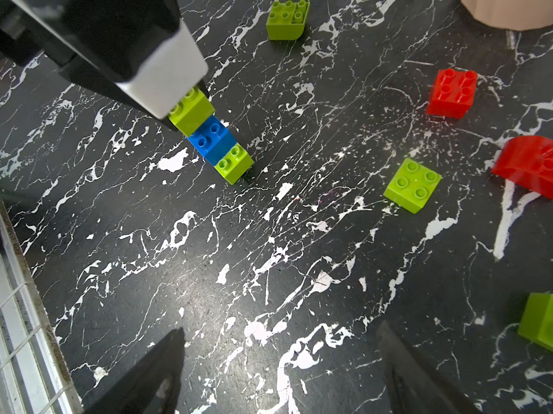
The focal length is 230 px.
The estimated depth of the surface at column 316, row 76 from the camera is 0.27 meters.
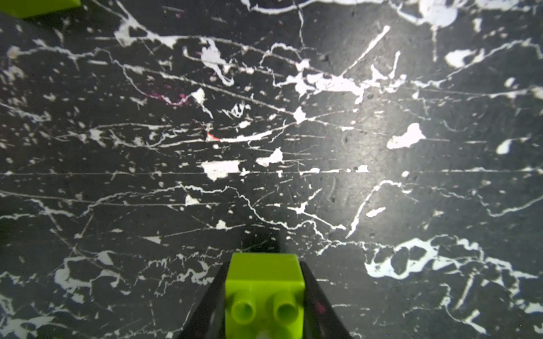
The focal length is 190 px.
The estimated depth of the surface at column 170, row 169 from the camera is 0.10 meters.
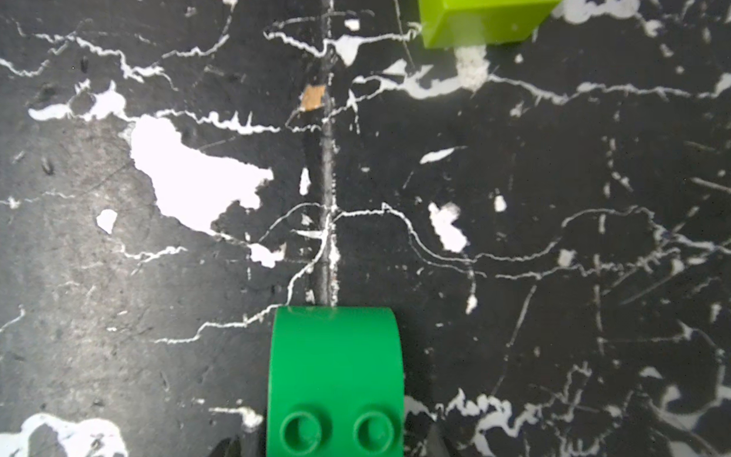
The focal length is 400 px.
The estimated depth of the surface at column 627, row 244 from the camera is 0.12 meters.
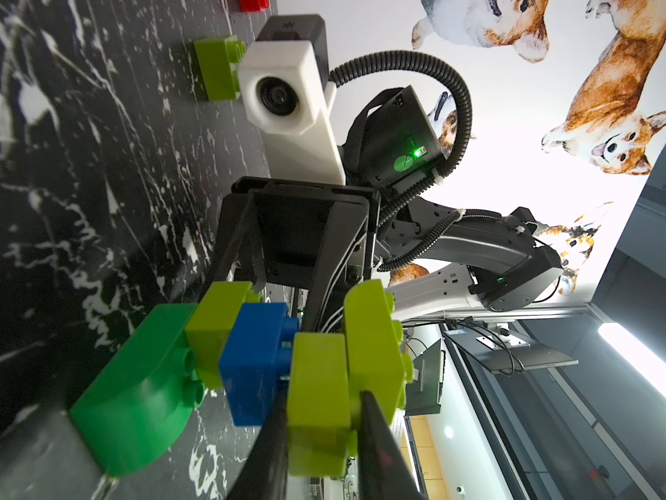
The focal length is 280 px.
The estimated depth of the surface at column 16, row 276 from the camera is 0.06 meters.
